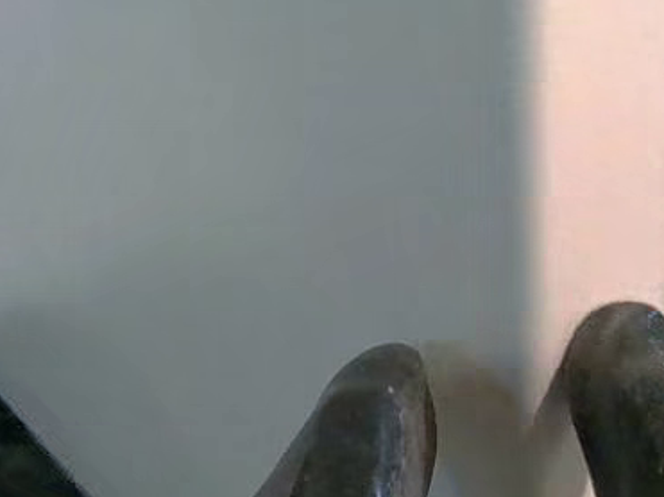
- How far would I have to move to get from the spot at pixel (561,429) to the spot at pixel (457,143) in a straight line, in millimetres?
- Approximately 42 mm.
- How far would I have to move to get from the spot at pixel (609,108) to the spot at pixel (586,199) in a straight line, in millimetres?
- Approximately 12 mm.
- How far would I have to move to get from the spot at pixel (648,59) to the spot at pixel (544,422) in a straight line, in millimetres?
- Approximately 51 mm.
